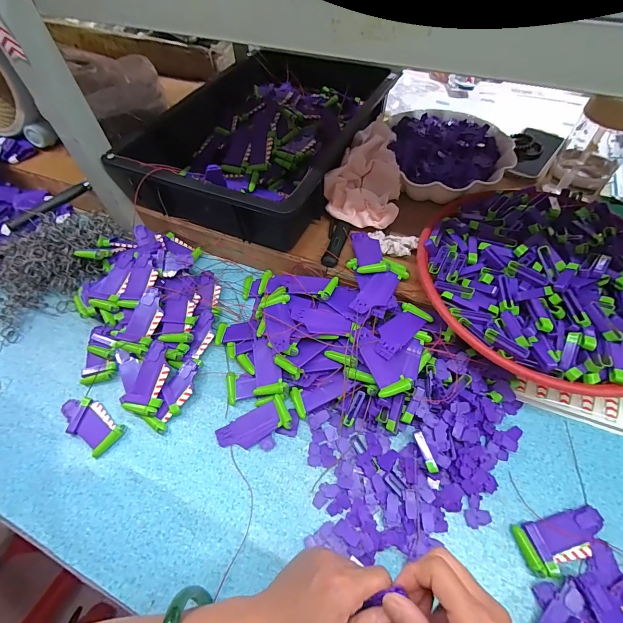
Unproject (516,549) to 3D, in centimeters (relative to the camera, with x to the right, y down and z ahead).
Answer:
(20.7, 23.9, 33.9)

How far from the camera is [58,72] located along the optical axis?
0.40 meters

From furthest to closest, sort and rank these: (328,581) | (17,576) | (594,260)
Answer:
(17,576), (594,260), (328,581)

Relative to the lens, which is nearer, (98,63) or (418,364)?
(418,364)

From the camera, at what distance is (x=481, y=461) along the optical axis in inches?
14.78

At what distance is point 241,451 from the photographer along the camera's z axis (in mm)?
400

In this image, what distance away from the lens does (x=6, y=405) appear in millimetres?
442

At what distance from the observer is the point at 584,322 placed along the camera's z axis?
0.36m

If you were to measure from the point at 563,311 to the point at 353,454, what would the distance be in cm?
28.9

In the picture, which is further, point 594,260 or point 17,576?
point 17,576

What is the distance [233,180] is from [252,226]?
116 millimetres

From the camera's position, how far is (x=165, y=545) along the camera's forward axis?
35.2 cm

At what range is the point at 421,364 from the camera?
1.320 ft

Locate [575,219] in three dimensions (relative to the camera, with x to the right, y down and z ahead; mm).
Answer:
(348, -122, 445)

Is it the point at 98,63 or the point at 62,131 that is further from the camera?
the point at 98,63

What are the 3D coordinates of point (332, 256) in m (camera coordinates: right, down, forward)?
(0.030, -0.077, 0.468)

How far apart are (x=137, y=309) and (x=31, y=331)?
198 millimetres

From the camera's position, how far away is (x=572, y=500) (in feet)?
1.18

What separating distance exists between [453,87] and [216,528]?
1.10m

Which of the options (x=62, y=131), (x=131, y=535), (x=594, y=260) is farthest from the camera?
(x=62, y=131)

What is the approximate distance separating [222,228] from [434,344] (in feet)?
1.13

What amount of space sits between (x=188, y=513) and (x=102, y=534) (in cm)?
9.1

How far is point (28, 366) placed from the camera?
477 millimetres
